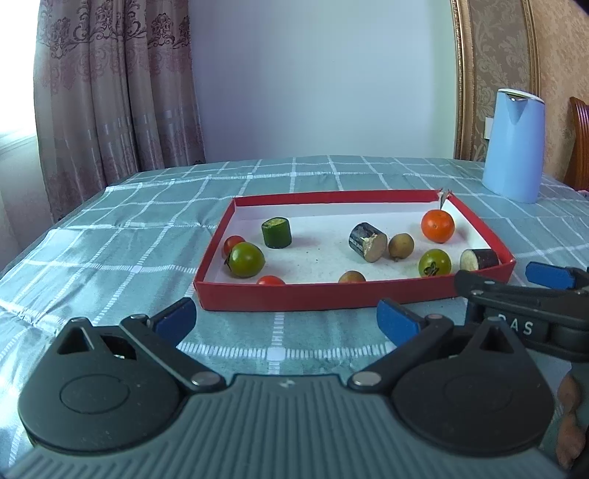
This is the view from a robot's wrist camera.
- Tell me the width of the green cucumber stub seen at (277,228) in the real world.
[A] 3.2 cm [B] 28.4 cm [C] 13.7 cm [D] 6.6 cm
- [A] 3.2 cm
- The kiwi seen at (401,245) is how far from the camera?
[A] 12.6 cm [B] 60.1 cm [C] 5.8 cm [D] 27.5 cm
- [D] 27.5 cm
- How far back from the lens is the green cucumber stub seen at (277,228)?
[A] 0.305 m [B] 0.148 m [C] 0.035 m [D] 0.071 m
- [A] 0.305 m
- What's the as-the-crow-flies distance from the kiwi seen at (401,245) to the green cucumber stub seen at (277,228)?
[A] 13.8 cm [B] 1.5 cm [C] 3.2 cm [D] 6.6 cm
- [A] 13.8 cm
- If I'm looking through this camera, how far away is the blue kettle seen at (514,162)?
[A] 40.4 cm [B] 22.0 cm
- [A] 40.4 cm
